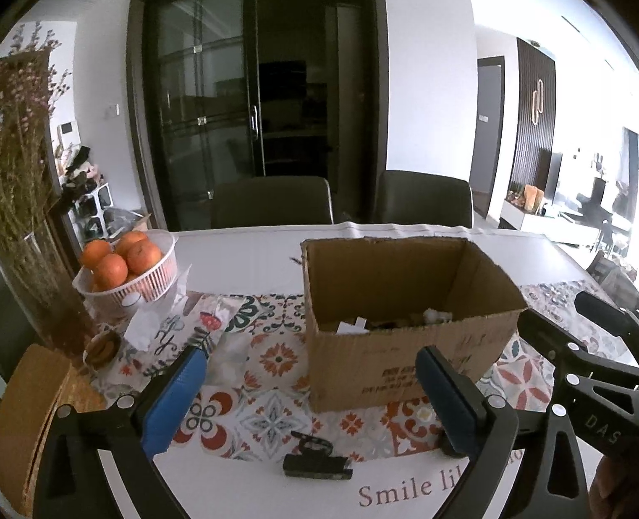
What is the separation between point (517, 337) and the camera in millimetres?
348

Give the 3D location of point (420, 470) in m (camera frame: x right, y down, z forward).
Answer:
(0.115, 0.230, 0.196)

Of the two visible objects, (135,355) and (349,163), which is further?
(349,163)

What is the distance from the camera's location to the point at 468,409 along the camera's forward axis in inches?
2.43

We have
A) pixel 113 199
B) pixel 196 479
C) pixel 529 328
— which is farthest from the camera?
pixel 113 199

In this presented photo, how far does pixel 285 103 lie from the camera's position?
4.619 ft

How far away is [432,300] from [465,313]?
0.06 meters

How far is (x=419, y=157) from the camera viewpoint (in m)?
1.40

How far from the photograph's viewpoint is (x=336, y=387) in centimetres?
23.4

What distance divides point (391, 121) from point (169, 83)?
54.82 inches

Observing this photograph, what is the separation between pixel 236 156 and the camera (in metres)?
1.47

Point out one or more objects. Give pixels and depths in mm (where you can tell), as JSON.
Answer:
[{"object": "woven mat", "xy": [28, 422]}, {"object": "small bowl", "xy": [102, 350], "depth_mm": 291}, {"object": "open cardboard box", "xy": [397, 359], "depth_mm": 215}]

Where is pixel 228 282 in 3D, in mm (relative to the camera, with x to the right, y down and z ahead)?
(-183, 45, 494)

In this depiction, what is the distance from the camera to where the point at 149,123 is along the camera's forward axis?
1.26m

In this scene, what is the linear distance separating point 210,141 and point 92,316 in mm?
1369

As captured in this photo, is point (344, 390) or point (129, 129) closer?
point (344, 390)

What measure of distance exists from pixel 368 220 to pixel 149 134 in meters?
1.66

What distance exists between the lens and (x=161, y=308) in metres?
0.28
